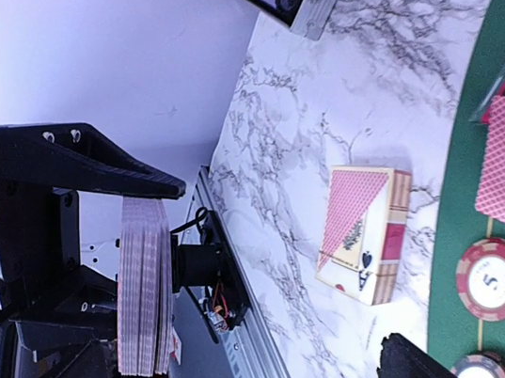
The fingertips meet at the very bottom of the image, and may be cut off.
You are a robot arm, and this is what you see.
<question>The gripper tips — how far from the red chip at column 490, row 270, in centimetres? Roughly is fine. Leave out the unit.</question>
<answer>13</answer>
